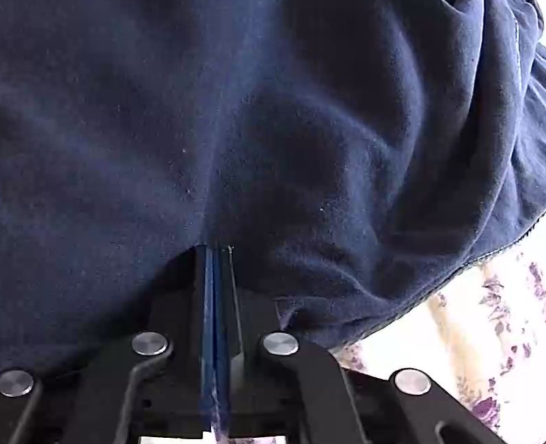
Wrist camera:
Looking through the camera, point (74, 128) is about 0.090 m away.
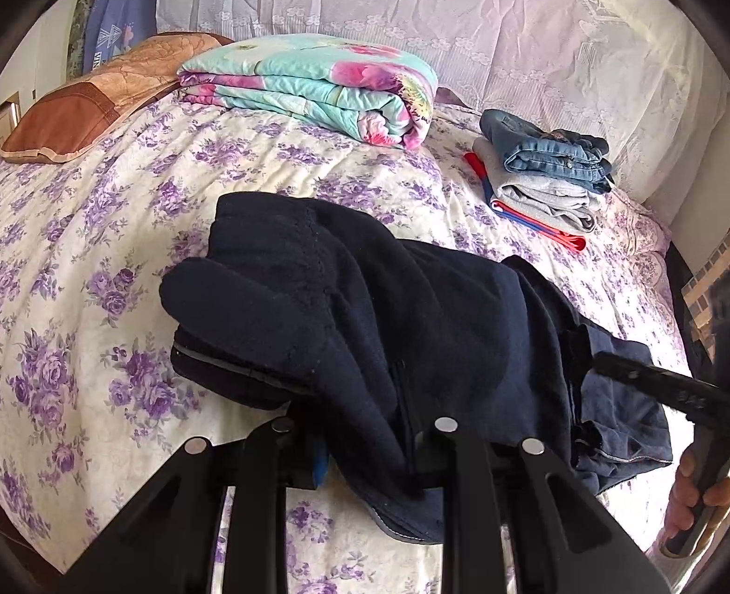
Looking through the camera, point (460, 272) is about 0.180 m away.
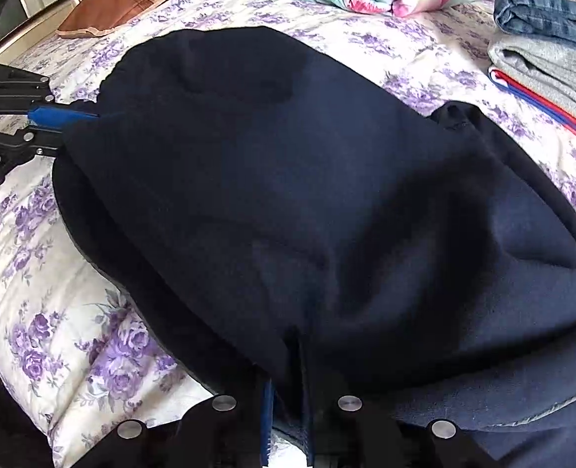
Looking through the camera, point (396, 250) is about 0.131 m away.
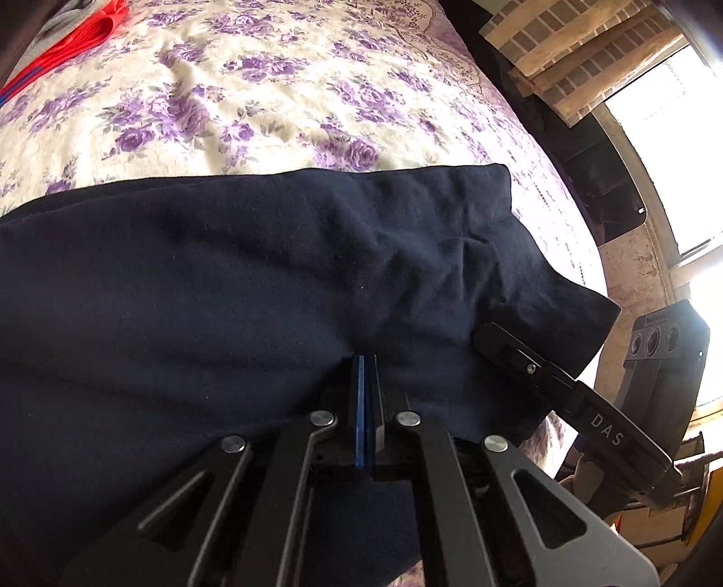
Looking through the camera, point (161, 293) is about 0.076 m away.
